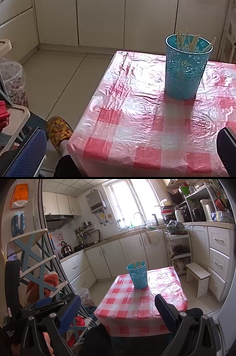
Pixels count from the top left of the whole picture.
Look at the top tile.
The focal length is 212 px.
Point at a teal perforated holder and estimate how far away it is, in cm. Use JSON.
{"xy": [186, 71], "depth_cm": 54.3}
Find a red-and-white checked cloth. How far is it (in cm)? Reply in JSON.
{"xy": [166, 134], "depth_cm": 48.2}
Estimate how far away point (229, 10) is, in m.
1.35
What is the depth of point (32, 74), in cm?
145.1
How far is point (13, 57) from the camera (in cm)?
137.0
